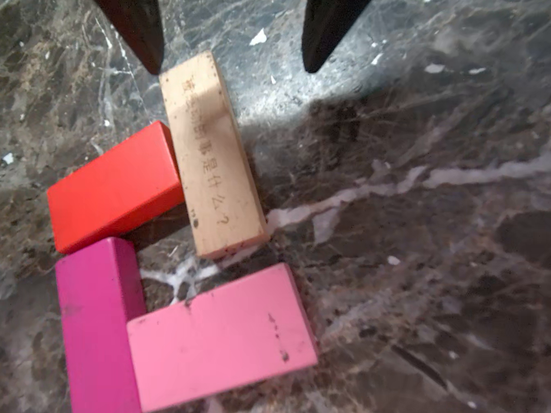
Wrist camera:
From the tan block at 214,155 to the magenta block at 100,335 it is 7.5 cm.
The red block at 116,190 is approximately 3.2 cm in width.
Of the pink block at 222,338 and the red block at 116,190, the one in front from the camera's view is the pink block.
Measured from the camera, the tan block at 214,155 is 10.2 cm away.
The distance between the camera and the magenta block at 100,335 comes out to 10.1 cm.
